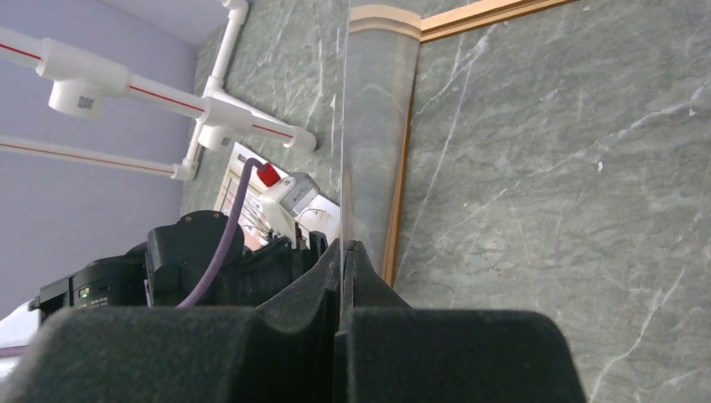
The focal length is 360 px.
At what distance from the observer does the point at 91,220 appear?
744 millimetres

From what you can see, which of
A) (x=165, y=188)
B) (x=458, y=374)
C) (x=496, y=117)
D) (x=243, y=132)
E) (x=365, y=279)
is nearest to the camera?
(x=458, y=374)

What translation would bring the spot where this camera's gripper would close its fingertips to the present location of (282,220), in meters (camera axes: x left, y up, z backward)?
(0.074, -0.002, -0.216)

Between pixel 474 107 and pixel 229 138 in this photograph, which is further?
pixel 229 138

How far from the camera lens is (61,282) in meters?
0.291

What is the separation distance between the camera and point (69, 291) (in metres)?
0.283

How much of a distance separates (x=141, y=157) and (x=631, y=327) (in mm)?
919

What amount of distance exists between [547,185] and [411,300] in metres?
0.194

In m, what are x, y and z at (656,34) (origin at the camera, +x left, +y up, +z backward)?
(-0.249, 0.140, -0.304)

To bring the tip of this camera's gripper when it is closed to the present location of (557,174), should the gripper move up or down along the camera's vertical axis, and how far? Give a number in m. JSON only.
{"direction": "up", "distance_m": 0.043}

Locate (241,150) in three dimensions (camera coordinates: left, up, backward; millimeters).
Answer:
(234, 95, -703)

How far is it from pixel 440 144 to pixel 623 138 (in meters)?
0.176

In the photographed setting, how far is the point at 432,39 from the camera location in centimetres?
45.1

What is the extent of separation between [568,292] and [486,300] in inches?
2.99

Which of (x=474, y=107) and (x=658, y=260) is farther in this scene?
(x=474, y=107)

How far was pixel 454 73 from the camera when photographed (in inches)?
16.72

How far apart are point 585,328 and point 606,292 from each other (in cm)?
3.6

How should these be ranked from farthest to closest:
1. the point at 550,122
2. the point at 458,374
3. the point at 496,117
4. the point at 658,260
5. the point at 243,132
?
the point at 243,132, the point at 496,117, the point at 550,122, the point at 658,260, the point at 458,374

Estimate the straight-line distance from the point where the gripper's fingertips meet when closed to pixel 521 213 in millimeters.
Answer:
263

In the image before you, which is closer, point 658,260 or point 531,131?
point 658,260

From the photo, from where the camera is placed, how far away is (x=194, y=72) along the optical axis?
3.073 ft

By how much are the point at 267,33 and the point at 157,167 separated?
0.360 meters

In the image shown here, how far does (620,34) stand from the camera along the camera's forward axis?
0.321m

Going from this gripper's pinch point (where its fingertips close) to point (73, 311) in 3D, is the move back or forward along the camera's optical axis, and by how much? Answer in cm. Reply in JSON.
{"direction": "back", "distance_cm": 11.5}

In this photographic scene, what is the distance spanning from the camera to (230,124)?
1.460 feet

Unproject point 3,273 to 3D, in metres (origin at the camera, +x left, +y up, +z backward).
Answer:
(0.636, -0.130, -0.639)

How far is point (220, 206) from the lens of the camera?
72.9 centimetres
